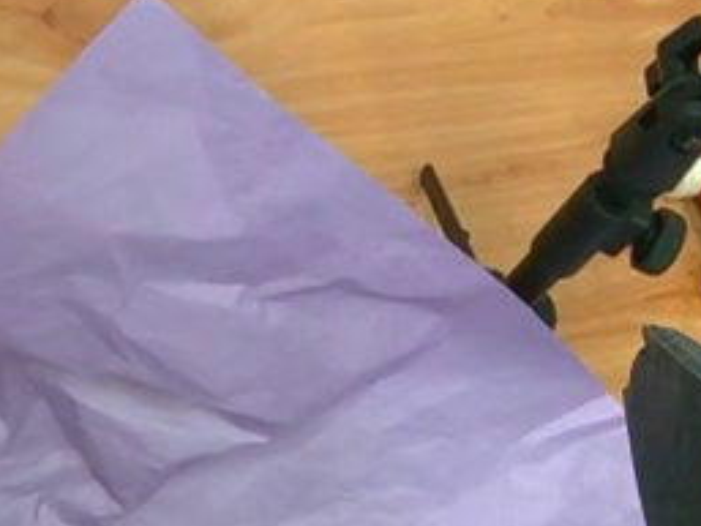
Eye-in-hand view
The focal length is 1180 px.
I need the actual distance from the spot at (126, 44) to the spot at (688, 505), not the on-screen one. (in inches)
7.0 in
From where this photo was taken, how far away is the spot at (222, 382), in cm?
34.7 cm
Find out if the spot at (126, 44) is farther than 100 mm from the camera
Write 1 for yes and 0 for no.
1
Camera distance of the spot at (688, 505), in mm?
130 mm
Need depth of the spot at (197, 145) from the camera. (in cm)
28.6 cm
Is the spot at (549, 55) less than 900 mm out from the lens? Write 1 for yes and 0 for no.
1
